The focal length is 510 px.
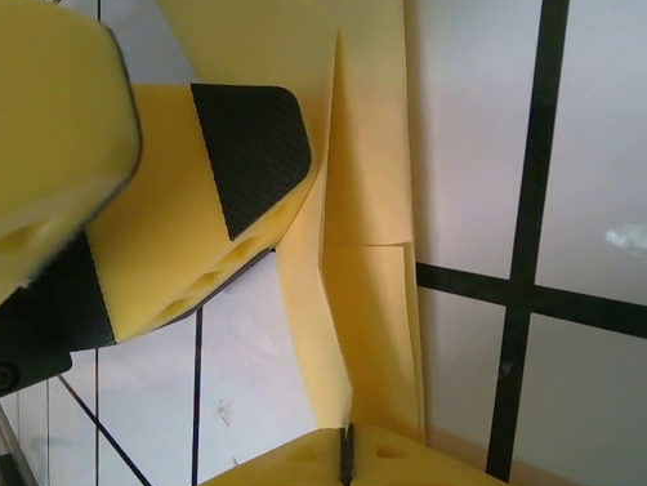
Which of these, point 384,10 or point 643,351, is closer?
point 643,351

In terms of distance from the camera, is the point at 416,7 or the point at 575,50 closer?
the point at 575,50

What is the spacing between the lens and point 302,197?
9.7 cm

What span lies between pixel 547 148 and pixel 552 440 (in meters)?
0.04

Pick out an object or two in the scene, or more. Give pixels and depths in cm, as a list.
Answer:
- layered folds [370,290]: 9.2 cm

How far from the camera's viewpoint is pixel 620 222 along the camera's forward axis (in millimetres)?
62

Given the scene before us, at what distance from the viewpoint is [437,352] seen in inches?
3.31

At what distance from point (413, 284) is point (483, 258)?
0.01m

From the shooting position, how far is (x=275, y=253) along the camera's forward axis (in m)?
0.12

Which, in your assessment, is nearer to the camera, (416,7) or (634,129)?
(634,129)

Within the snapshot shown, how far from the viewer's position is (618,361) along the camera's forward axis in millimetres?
62

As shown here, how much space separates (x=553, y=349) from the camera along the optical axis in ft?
0.23

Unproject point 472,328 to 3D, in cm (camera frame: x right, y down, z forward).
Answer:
(2.3, 1.3, 7.9)

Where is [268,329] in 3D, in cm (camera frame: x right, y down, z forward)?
(-1.3, 2.1, 12.3)

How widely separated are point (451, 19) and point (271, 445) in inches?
3.95

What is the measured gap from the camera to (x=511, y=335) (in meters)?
0.07

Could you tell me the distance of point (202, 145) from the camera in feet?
0.30

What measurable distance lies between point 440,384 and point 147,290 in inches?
2.27
